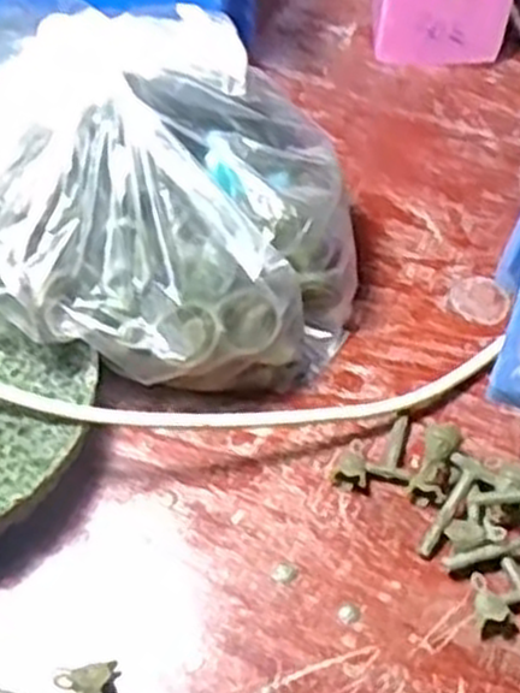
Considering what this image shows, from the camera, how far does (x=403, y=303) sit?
32.4cm

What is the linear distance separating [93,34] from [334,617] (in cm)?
17.8

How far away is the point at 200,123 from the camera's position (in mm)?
288

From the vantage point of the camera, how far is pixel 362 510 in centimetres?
27.9

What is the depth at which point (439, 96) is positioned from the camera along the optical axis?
1.263 ft

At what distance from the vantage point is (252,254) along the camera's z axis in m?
0.274

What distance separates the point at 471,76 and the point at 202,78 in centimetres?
15.1

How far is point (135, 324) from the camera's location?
27.5cm

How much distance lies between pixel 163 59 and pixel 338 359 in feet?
0.351

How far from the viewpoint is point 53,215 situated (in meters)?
0.264

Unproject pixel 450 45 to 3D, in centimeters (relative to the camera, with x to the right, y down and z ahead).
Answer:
(7.5, -11.9, 38.7)

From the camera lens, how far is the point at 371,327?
318 mm

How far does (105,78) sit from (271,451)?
0.119m

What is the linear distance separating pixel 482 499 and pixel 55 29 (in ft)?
0.587

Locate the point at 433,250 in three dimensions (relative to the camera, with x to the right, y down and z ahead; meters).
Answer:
(0.060, -0.033, 0.339)

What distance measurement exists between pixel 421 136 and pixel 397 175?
0.077 ft

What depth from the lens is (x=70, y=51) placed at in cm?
26.9

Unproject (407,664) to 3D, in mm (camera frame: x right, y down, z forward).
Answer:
(39, 85, 253)
